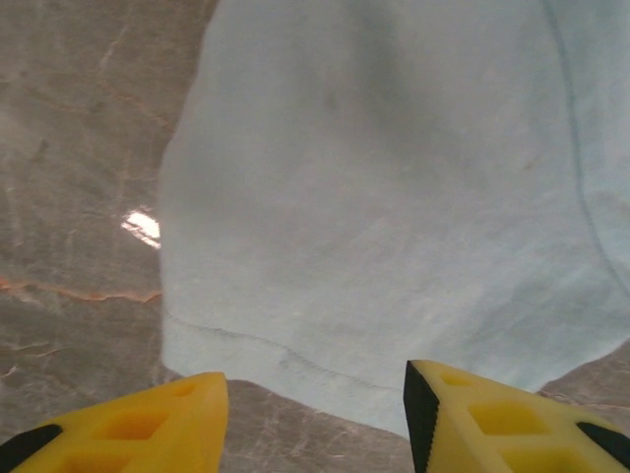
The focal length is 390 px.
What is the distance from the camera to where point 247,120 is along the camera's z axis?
12.7cm

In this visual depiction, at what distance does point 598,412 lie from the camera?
175 millimetres

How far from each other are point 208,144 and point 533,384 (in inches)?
6.60

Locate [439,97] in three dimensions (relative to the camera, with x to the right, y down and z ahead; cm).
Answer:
(4.2, -4.6, 12.6)

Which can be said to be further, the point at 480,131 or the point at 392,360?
the point at 392,360

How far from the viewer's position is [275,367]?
0.161m

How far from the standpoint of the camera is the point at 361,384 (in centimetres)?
16.5

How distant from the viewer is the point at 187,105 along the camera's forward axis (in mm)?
125

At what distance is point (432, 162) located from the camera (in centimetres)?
13.4

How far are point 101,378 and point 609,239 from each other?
0.210m

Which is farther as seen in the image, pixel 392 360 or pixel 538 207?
pixel 392 360

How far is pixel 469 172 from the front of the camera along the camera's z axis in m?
0.135

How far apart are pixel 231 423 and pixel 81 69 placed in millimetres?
149

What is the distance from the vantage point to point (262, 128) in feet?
0.420

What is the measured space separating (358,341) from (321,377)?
2.3 centimetres

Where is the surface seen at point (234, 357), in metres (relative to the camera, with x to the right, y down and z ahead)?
(-0.031, 0.049, 0.158)

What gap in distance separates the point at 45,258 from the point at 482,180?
161 millimetres

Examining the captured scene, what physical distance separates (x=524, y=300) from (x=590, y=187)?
1.89 inches

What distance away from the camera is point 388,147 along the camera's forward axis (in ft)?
0.431

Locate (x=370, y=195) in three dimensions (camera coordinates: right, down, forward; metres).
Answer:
(0.021, -0.015, 0.137)
